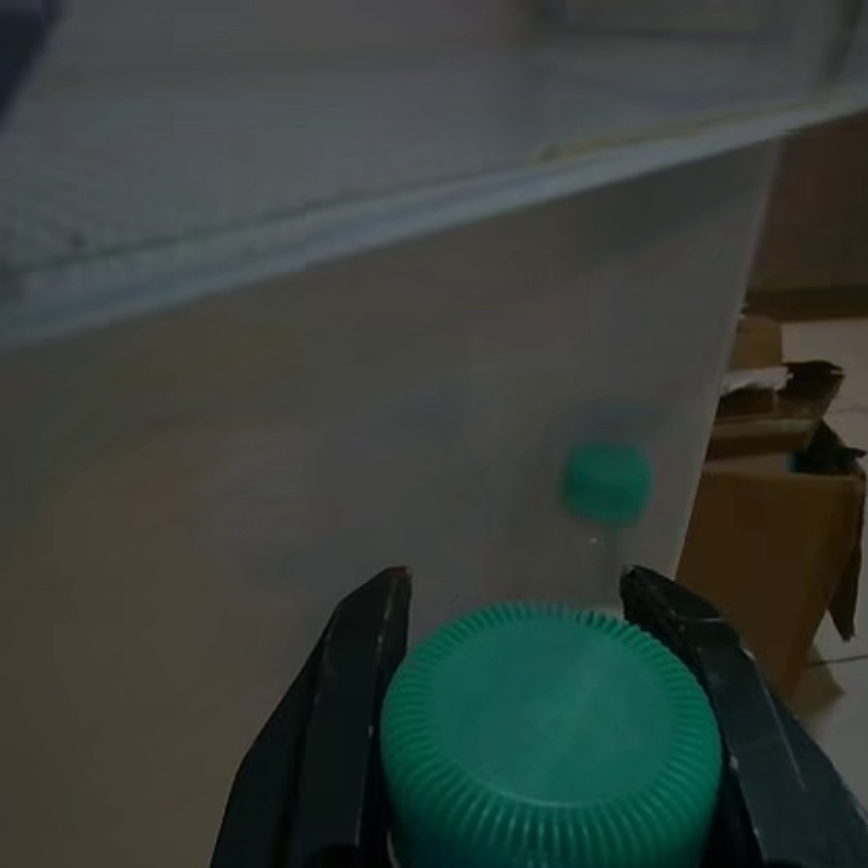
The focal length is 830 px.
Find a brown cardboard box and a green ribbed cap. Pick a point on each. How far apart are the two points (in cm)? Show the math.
Brown cardboard box: pixel (796, 510), depth ~ 79.4 cm
Green ribbed cap: pixel (553, 743), depth ~ 6.9 cm
Gap across the image ~ 33.8 cm
Depth gap = 79.4 - 6.9 = 72.5 cm
Distance = sqrt(gap across the image**2 + depth gap**2) = sqrt(33.8**2 + 72.5**2) = 80.0 cm
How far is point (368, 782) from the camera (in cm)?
7.0
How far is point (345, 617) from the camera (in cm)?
8.7
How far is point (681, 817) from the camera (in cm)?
6.4
